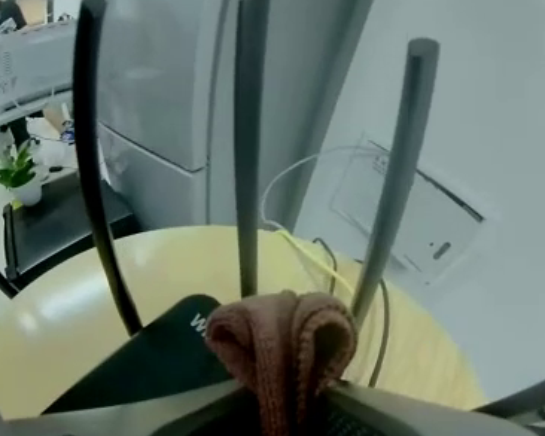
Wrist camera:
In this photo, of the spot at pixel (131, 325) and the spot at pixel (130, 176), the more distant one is the spot at pixel (130, 176).
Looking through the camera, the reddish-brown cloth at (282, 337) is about 6.0 centimetres away.
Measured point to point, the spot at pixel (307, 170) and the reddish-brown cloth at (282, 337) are 83.7 centimetres apart.
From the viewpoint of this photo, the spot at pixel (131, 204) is 68.5 centimetres away.
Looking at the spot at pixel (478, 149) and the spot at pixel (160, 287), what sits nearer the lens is the spot at pixel (160, 287).
